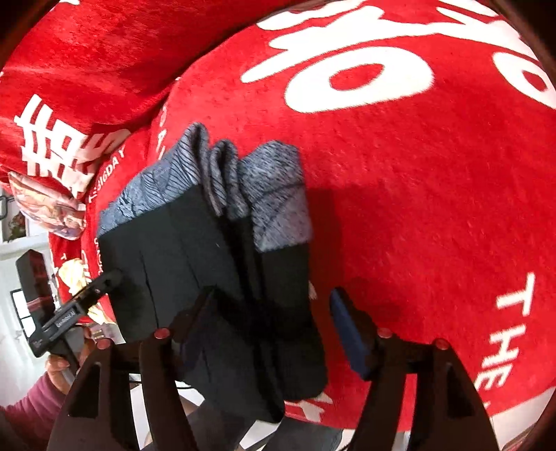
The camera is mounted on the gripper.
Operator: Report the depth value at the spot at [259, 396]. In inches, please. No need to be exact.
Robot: 4 in
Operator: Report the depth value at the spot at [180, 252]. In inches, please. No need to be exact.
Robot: 5 in
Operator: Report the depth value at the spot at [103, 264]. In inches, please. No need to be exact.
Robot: 9 in
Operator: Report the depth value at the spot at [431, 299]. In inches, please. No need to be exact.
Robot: 4 in
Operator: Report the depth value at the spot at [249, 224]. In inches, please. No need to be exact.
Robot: 4 in
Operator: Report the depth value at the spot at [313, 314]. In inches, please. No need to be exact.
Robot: 6 in
